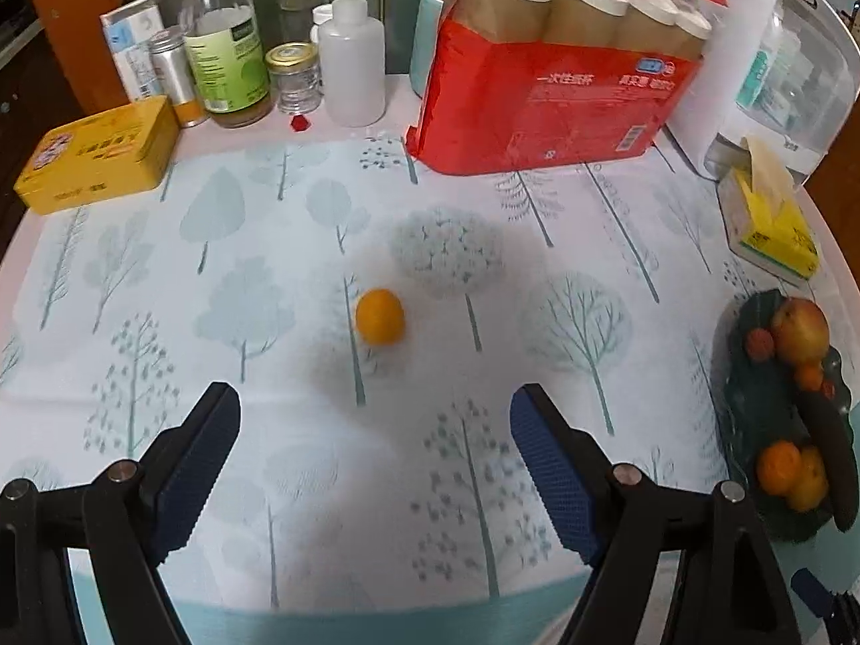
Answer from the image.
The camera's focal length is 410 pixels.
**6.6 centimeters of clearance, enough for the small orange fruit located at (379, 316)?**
Yes.

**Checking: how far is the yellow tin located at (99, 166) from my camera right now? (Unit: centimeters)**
Around 32.2 centimeters.

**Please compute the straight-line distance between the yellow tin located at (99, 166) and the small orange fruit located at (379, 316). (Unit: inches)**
Around 12.1 inches.

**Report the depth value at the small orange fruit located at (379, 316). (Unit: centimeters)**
Around 25.2 centimeters.

